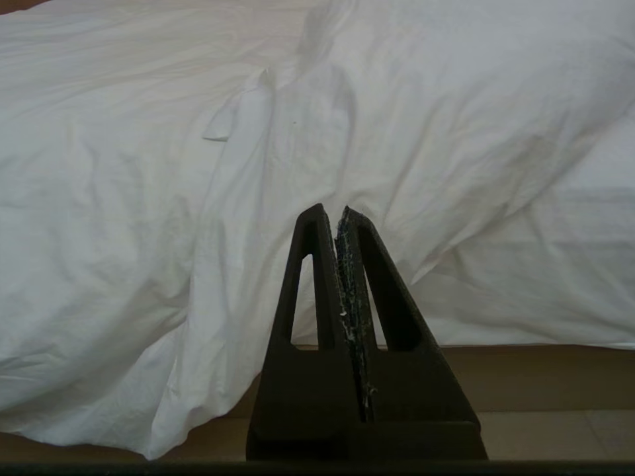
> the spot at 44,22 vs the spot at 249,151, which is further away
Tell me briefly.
The spot at 44,22 lies farther out.
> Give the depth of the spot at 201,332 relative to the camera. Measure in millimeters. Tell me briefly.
413 millimetres from the camera.
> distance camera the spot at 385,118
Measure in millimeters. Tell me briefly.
Roughly 393 millimetres.
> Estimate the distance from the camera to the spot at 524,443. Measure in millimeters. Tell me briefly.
I'd estimate 796 millimetres.
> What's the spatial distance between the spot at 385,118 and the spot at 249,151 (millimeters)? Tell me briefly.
approx 148 millimetres
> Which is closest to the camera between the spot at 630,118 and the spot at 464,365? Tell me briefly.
The nearer one is the spot at 630,118.
